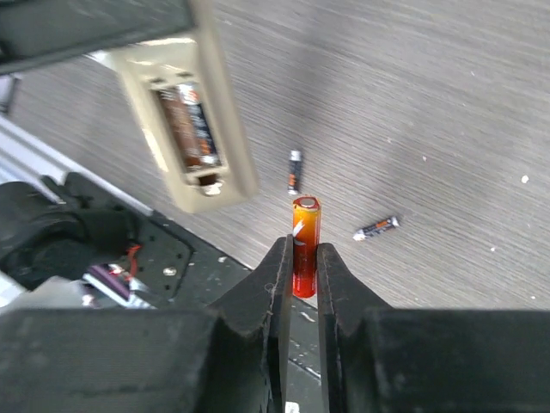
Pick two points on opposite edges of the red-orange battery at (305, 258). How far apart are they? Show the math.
Real size ~ 3.9 cm
Opposite edges: (304, 298), (307, 196)
Apparent size = sqrt((307 - 304)**2 + (298 - 196)**2) = 102 px
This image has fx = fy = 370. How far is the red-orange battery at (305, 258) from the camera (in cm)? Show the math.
Distance = focal length * real size / apparent size = 370 * 3.9 / 102 = 14.1 cm
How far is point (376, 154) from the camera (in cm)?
33.6
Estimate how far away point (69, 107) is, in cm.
45.2
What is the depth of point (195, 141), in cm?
18.7
